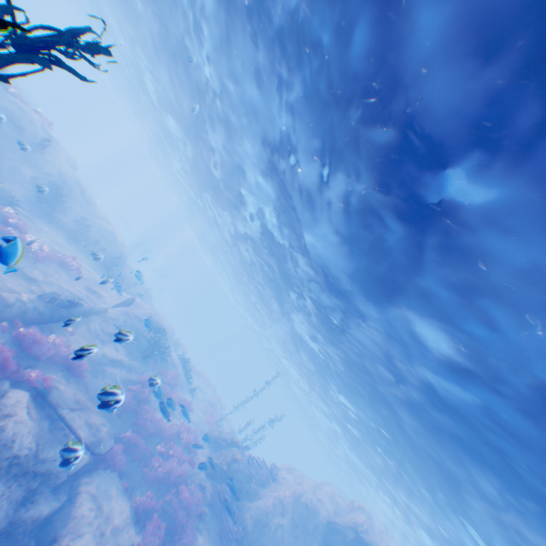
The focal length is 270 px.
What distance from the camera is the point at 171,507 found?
12656 millimetres

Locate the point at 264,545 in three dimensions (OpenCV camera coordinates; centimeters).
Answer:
(-43, 1440, 1442)

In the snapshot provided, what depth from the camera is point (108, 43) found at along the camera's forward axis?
3494 centimetres

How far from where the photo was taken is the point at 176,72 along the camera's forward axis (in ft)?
63.0

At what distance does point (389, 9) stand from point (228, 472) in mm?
20988

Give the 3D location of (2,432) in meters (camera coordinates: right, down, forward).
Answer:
(-7.34, 4.34, 7.40)

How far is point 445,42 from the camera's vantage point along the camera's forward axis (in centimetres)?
539

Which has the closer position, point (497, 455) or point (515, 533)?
point (497, 455)

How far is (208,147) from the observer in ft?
69.8

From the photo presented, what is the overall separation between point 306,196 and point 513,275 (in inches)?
324

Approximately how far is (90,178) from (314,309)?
59.9m

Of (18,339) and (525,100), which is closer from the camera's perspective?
(525,100)

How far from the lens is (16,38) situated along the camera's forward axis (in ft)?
11.2

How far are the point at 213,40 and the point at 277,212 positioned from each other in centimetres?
861

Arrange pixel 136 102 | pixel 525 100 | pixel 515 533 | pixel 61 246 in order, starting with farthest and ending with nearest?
pixel 136 102 → pixel 61 246 → pixel 515 533 → pixel 525 100

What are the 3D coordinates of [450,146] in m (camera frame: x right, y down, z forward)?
(4.07, -2.91, 6.28)

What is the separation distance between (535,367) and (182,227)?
7520 cm

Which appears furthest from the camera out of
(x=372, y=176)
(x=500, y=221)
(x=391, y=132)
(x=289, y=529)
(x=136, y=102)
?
(x=136, y=102)

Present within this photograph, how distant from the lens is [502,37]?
4703mm

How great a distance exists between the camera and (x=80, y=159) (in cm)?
6012

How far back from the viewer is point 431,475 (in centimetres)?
1612

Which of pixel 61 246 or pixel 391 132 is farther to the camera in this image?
pixel 61 246

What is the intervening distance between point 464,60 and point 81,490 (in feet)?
56.3
